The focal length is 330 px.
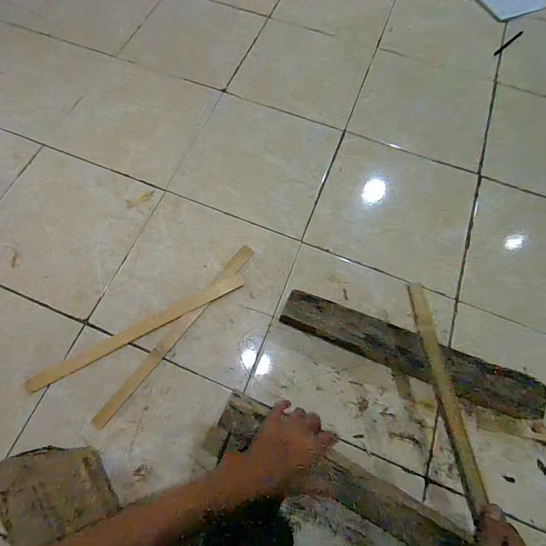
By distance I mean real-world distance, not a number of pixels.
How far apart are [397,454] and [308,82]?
78.3cm

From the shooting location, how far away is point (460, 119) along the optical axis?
2.559 feet

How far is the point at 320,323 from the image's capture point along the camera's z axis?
0.540 metres

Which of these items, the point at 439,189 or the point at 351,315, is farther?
the point at 439,189

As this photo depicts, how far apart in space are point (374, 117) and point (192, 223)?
48.5cm

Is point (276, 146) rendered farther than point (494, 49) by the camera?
No

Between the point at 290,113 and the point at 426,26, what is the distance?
18.39 inches

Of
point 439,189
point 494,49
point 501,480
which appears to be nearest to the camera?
point 501,480

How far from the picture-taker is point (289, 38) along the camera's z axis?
0.816 m

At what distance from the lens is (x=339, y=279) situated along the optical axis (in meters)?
0.616

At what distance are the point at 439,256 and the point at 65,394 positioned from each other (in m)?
0.695

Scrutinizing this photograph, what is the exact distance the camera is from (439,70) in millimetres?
817

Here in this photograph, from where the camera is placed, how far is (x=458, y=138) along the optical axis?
2.533ft

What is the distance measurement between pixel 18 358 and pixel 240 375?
1.232 ft

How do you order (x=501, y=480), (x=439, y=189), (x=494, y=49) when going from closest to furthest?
(x=501, y=480) → (x=439, y=189) → (x=494, y=49)

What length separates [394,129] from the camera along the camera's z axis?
753 mm

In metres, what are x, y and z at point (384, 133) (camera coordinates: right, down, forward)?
(0.246, -0.311, 0.743)

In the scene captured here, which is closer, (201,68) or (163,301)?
(163,301)

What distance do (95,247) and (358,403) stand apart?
0.534 meters

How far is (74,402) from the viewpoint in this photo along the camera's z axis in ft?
1.652

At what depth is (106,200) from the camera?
0.608m

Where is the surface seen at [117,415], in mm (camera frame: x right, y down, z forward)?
(-242, 221, 502)

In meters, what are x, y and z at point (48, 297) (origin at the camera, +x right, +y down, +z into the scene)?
(-0.402, 0.044, 0.555)
